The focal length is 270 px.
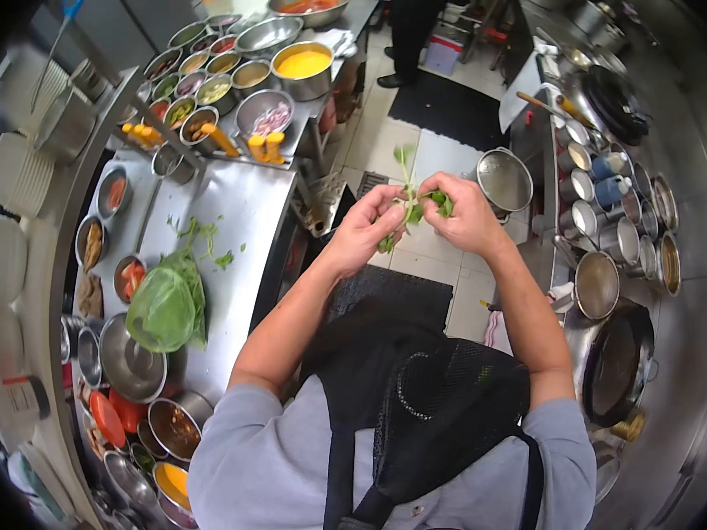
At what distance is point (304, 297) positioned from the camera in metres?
0.36

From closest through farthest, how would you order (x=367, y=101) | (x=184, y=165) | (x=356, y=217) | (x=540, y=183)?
1. (x=356, y=217)
2. (x=184, y=165)
3. (x=540, y=183)
4. (x=367, y=101)

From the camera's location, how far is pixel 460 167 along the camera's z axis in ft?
5.23

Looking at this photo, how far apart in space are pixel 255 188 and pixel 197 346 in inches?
17.49

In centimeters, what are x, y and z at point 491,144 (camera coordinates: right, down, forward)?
(96.4, -85.1, 159.9)

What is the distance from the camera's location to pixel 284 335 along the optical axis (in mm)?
345

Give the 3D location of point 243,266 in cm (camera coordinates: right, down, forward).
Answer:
(-26.9, 0.5, 63.0)

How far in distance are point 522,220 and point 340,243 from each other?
170.6 centimetres

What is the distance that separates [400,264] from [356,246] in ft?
3.95

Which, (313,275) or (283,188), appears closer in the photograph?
(313,275)

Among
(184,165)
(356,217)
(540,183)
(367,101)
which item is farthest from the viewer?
(367,101)

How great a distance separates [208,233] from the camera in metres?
0.63

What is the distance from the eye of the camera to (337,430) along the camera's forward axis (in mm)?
203

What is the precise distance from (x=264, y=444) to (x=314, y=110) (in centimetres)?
78.5

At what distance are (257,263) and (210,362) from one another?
11.54 inches

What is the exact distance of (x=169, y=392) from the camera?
562 mm

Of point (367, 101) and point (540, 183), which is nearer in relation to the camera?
point (540, 183)

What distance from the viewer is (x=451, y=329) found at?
1.39 meters

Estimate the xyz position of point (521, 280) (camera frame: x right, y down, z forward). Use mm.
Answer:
(224, 21, 313)

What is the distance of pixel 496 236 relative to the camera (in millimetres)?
306

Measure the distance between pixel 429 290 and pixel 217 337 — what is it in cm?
118.1

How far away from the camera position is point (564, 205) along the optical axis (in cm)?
72.8
